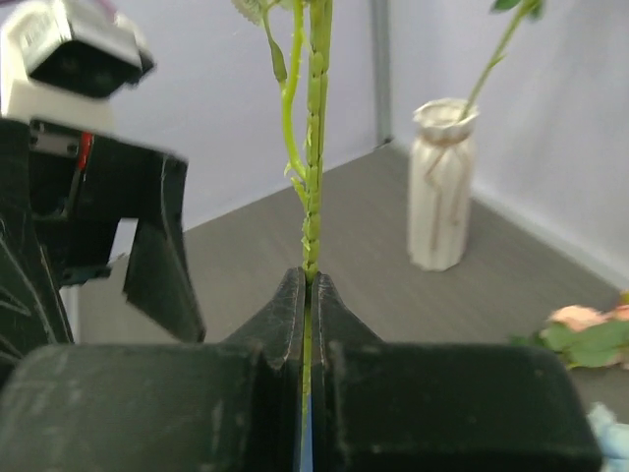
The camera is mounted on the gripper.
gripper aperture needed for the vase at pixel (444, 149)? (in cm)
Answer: I'd put it at 7 cm.
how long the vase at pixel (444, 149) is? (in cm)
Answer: Roughly 25 cm at its longest.
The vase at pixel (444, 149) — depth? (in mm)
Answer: Close to 451 mm.
